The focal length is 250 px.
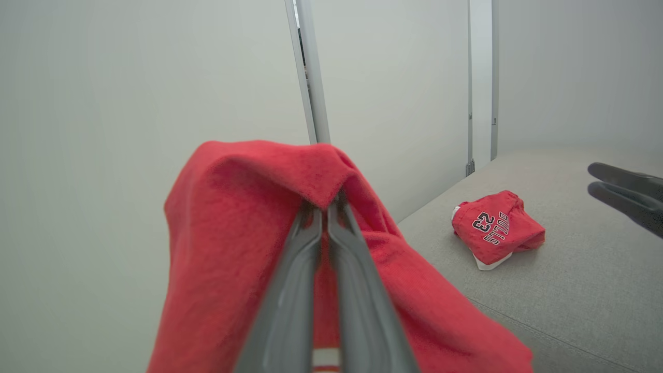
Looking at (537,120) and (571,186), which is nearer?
(571,186)

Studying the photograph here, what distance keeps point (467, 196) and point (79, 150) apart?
898 millimetres

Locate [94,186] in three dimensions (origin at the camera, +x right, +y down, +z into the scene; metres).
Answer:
(-0.426, 0.013, 0.438)

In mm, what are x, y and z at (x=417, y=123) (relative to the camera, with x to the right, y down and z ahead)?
(359, -234, 1060)

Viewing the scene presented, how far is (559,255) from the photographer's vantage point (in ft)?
1.438

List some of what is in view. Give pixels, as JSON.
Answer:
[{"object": "red garment", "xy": [228, 233]}]

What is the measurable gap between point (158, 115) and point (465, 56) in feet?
4.436

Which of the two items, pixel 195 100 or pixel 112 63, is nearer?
pixel 112 63

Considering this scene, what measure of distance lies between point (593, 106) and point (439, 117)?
56.2 centimetres

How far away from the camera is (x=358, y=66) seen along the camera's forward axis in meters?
0.800

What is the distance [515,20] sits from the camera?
102.6 centimetres

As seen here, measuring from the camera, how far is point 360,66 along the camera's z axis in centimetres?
80.8

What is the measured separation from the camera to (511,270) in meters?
0.433

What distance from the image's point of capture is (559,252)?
445 mm

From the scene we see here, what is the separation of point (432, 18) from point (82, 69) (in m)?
1.128

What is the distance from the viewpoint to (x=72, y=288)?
1.419ft

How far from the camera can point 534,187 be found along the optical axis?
2.320 feet

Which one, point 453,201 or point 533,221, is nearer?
point 533,221
